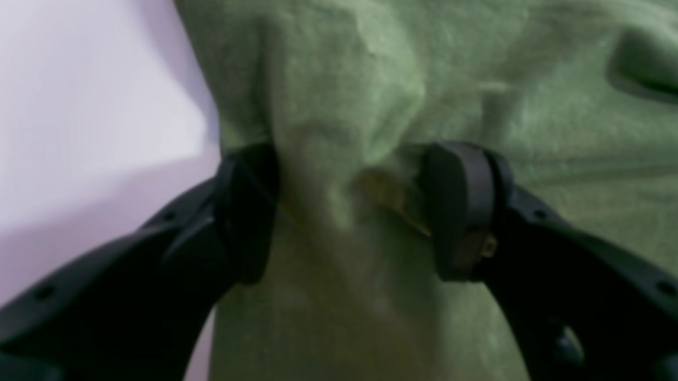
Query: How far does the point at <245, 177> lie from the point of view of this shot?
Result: Approx. 9.1 cm
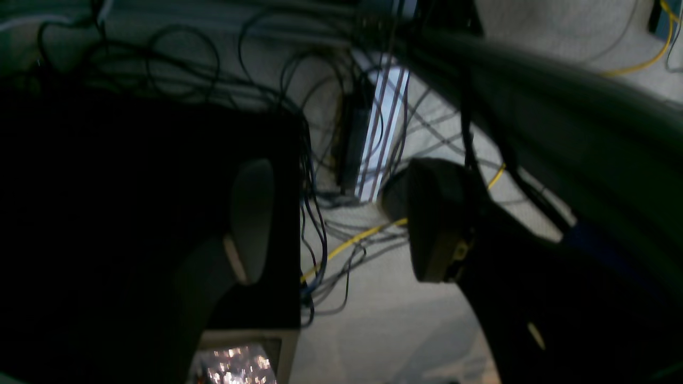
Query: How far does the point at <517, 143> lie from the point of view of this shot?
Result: Approx. 19.8 cm
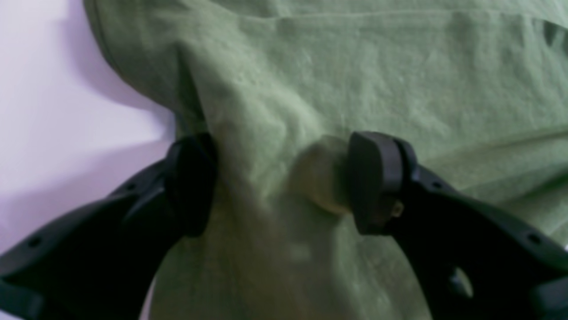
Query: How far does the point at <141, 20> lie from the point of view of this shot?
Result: Approx. 11.0 cm
